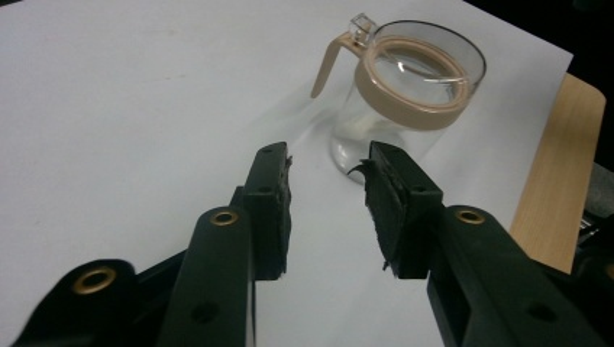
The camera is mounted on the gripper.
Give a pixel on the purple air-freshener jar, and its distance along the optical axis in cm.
not in frame

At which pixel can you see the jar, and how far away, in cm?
(409, 94), 21 centimeters

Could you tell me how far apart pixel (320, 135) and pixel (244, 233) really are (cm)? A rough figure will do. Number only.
23

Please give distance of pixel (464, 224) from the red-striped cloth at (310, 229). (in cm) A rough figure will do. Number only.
no red-striped cloth in view

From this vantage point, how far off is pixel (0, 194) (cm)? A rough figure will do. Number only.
20

